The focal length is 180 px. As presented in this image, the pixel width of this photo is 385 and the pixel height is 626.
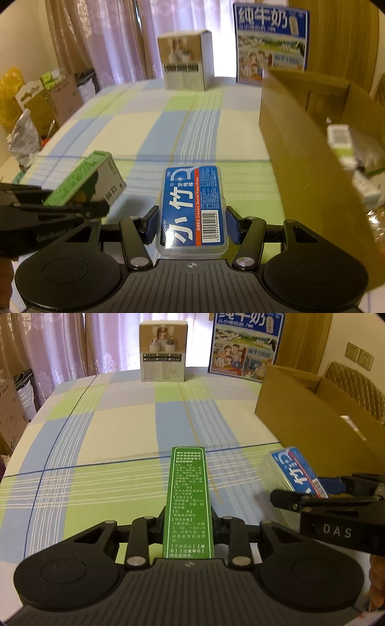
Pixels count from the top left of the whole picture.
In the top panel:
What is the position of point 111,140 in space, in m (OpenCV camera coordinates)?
(-0.183, -0.059, 0.380)

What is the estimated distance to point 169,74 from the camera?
1.657ft

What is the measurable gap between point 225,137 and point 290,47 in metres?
0.360

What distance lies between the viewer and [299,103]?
11.72 inches

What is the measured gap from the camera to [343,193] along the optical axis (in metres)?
0.086

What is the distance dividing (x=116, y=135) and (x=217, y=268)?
0.402 metres

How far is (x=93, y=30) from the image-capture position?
1075 millimetres

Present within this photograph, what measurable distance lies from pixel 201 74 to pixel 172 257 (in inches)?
19.35

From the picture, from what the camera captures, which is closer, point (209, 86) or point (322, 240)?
point (322, 240)

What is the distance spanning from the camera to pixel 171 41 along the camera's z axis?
422 mm

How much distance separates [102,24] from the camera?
1.033m

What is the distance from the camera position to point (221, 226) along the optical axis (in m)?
0.118

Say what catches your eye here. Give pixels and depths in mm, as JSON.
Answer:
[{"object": "floss case", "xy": [192, 207], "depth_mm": 128}]

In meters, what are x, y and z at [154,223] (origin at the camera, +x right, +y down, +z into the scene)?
(-0.025, 0.038, 0.115)

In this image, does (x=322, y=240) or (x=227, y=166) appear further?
(x=227, y=166)

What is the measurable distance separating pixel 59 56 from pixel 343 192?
7.137 feet

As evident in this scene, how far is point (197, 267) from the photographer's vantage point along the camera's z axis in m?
0.056

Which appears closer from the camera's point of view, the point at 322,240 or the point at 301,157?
the point at 322,240
